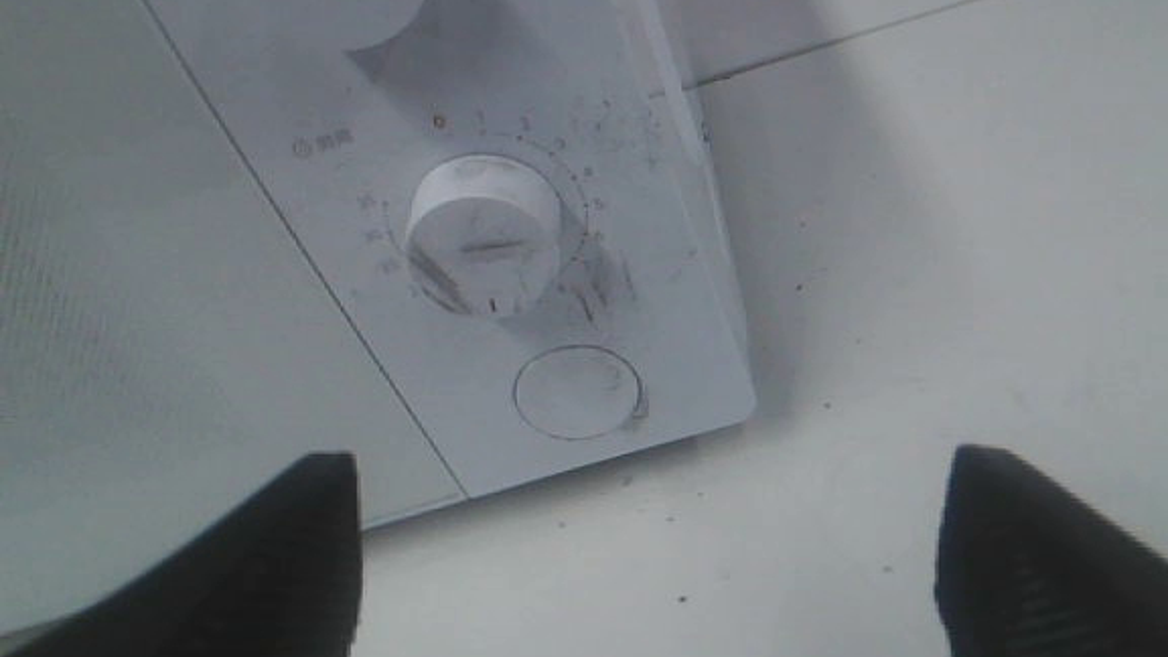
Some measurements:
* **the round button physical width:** 35 mm
